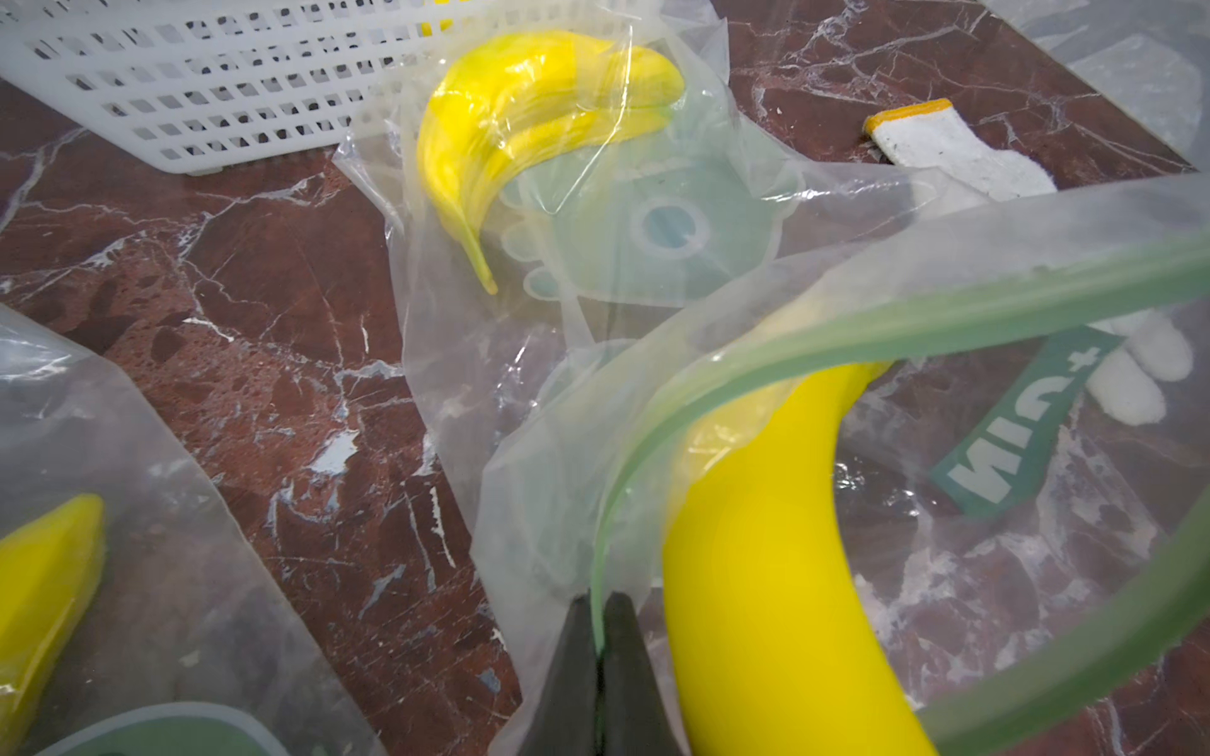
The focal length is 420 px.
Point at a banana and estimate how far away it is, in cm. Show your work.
Location: (539, 96)
Edges: (438, 214), (611, 43)
Size in pixels = √((611 - 438)² + (214 - 43)²) = 243 px
Actual size ≈ 12.3 cm
Distance from the camera = focal length · actual size / size in pixels = 420 · 12.3 / 243 = 21.3 cm
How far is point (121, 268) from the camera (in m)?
0.210
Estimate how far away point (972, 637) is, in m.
0.171
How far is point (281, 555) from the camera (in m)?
0.166
